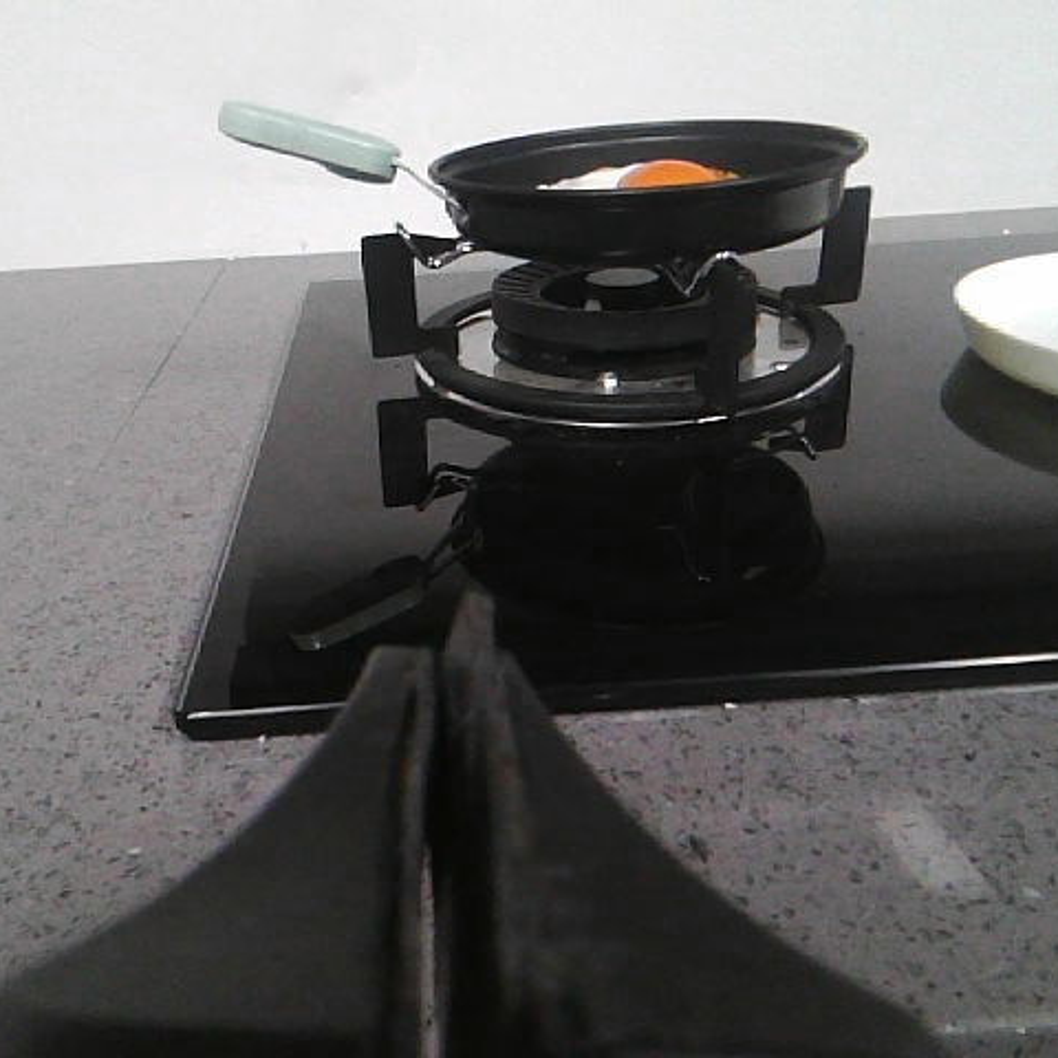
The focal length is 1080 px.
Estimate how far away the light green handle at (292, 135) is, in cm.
37.4
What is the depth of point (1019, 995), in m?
0.175
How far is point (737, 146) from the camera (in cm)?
47.6
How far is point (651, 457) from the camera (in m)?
0.368
